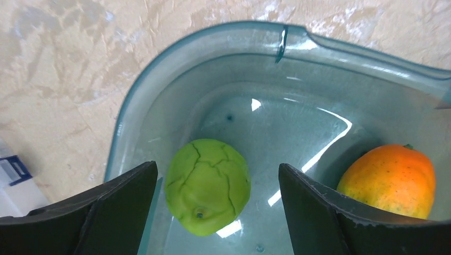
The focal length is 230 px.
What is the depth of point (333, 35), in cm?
19.1
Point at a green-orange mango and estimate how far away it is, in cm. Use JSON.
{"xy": [391, 180], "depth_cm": 16.2}
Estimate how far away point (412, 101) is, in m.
0.199
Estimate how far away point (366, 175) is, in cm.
17.2
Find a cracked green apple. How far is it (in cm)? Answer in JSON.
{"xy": [207, 186], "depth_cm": 14.9}
